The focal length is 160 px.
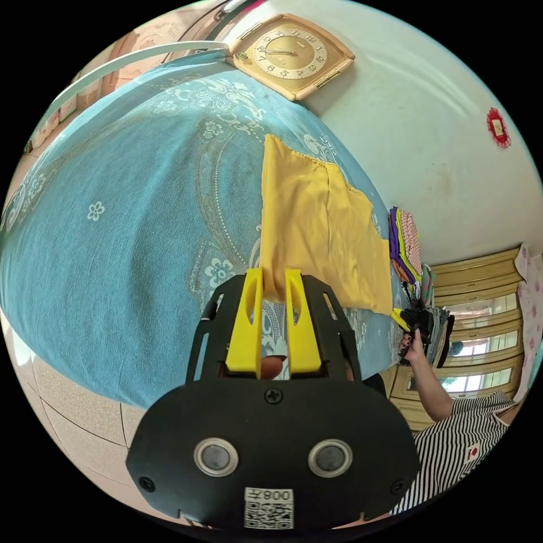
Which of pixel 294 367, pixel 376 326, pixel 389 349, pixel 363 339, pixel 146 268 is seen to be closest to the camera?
pixel 294 367

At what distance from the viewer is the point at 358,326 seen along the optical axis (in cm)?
40.3

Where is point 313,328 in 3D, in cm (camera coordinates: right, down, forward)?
(2.0, 2.8, 7.8)

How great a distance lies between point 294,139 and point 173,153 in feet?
1.15

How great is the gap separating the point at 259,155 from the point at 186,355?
1.170 feet

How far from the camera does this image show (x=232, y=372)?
0.198ft

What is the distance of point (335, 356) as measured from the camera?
6.4 cm

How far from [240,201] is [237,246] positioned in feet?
0.24

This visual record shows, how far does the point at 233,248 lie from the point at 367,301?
41.5 cm

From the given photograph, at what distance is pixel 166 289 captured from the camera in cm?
14.9

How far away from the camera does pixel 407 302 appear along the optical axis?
38.85 inches

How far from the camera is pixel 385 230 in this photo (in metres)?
0.76

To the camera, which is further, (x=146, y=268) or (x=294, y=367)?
(x=146, y=268)

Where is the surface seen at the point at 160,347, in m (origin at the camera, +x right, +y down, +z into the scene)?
(-0.124, 0.077, 0.134)

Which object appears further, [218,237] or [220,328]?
[218,237]

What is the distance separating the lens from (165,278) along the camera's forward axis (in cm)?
15.0

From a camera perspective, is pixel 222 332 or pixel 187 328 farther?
pixel 187 328

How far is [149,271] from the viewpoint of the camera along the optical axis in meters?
0.14

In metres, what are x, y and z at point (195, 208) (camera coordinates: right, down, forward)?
(-0.103, -0.086, 0.180)

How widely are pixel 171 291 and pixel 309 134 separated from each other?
614mm

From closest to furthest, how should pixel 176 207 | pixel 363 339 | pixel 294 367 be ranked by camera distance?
pixel 294 367, pixel 176 207, pixel 363 339

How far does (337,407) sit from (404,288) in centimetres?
127.0

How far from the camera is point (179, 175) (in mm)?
166
